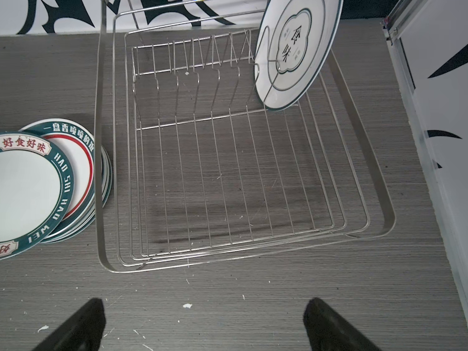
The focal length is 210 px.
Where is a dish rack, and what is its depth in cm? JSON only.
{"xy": [239, 181], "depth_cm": 34.7}
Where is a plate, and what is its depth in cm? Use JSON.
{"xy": [17, 168], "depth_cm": 31.6}
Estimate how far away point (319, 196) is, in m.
0.33
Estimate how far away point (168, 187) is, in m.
0.35
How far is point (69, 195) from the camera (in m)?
0.31
